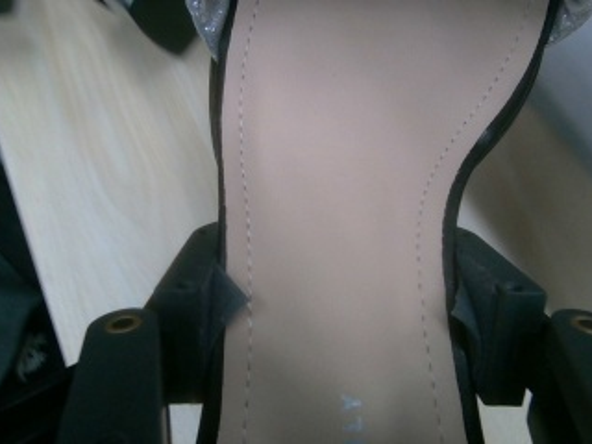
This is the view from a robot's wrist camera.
How far away does the point at <41, 24> sit from the point where this was shot? Answer in centimetres. A rough figure will do. Just the number.
25
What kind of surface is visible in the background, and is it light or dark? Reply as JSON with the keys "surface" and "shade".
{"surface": "wood-grain", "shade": "light"}
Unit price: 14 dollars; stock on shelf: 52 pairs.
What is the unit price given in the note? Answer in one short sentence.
The unit price is 14 dollars.
What depth would a depth sensor at the camera report for the point at <535, 261>? Answer in centimetres. A rough figure will do. Just the number.
18
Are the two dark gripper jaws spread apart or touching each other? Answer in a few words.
Spread apart (open)
What depth would a depth sensor at the camera report for the beige insole at <335, 185>? Answer in centimetres. A rough figure will do. Just the number.
8
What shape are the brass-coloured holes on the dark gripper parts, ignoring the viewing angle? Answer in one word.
Round
